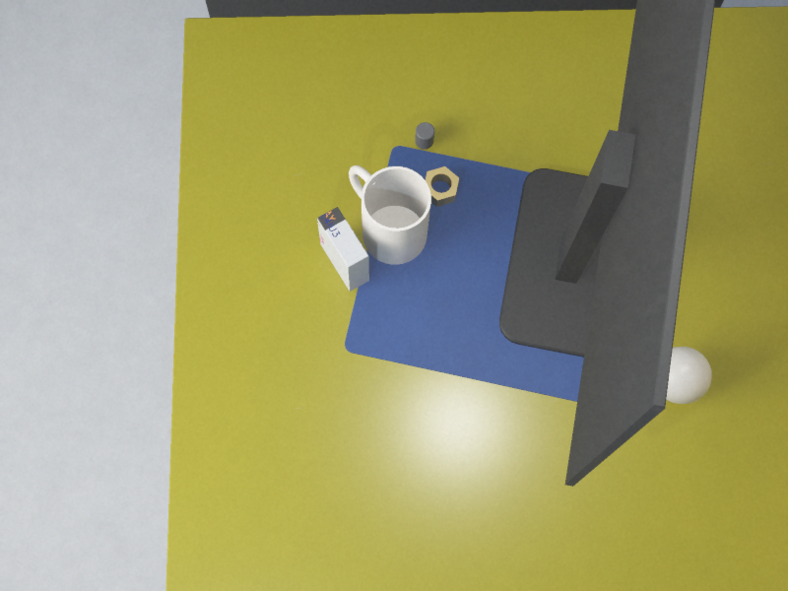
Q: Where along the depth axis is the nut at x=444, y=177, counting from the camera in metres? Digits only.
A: 1.28
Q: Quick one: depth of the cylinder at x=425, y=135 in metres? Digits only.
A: 1.28
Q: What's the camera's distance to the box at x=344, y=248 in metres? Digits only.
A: 1.17
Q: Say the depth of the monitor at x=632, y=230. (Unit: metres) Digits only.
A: 0.92
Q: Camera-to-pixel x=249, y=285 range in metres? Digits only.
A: 1.25
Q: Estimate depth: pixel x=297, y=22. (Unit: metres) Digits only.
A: 1.36
